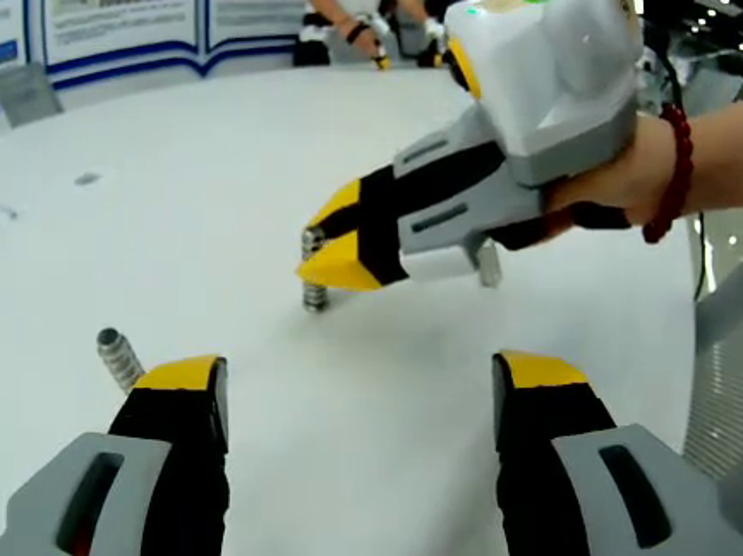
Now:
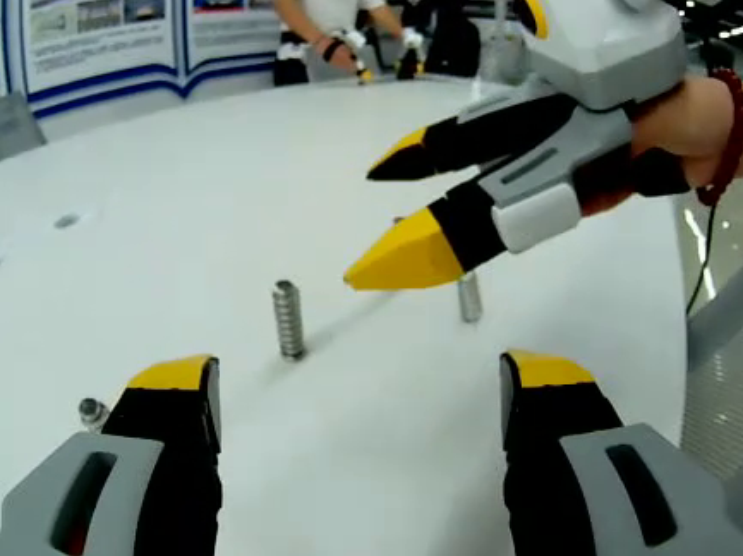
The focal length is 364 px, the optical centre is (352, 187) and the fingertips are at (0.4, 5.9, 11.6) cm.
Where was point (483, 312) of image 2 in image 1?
[502, 277]
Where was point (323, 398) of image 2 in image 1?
[337, 364]
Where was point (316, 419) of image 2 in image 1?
[328, 386]
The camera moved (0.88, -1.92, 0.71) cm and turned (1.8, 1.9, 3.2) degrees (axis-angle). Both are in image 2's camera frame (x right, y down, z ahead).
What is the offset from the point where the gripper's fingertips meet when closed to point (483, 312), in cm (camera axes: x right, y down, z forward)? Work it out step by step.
Same point in image 1: (502, 277)
Lens distortion: too large to triangulate
Estimated depth ≈ 24.8 cm
Right of the camera ≈ 9.8 cm
Down from the camera ≈ 9.4 cm
From the fingertips = (right, down, depth) − fingertips = (9.8, 9.4, 24.8) − (0.4, 5.9, 11.6) = (9.4, 3.5, 13.2) cm
Would the fingertips close on that exact spot? no
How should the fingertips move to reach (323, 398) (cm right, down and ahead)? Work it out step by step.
Same point in image 1: (337, 364)
Lens distortion: too large to triangulate
Estimated depth ≈ 18.4 cm
Right of the camera ≈ -1.7 cm
Down from the camera ≈ 12.2 cm
From the fingertips = (right, down, depth) − fingertips = (-1.7, 12.2, 18.4) − (0.4, 5.9, 11.6) = (-2.1, 6.3, 6.8) cm
Would the fingertips close on that exact spot? no
